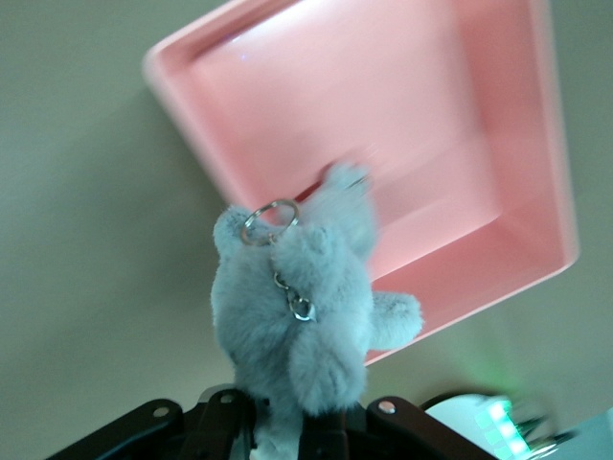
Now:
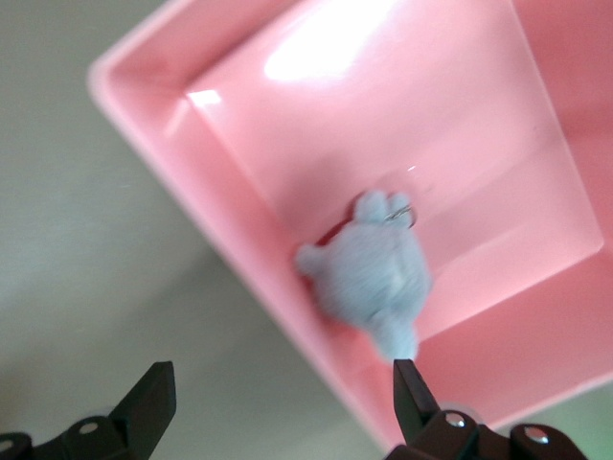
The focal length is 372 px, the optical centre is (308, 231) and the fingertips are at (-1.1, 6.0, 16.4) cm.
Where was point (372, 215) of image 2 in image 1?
[338, 181]
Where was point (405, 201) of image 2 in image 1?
[364, 172]
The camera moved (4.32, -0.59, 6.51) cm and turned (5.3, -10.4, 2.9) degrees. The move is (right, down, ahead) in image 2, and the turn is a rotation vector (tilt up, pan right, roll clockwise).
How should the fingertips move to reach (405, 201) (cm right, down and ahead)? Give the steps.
In image 1: (364, 172)
Lens distortion: small
Corrected for the turn = (364, 172) rotated by (-5.3, 10.4, -2.9) degrees = (432, 201)
Parallax in x = 432 - 405 = 27 px
Pixels from centre = 432 - 308 = 124 px
Depth = (focal length × move right - pixels from centre × move ahead) / parallax = (372 × 4.32 - 124 × 6.51) / 27 = (1607.04 - 807.24) / 27 = 799.8 / 27 = 29.6 cm
Right of the camera = (x - centre x) × depth / focal length = (405 - 308) × 29.6 / 372 = 7.7 cm
Down from the camera = (y - centre y) × depth / focal length = (201 - 231) × 29.6 / 372 = -2.4 cm
Offset = (right, down, depth) - fingertips = (7.7, -2.4, 29.6) - (-1.1, 6.0, 16.4) = (8.8, -8.4, 13.2) cm
Between the fingers? no
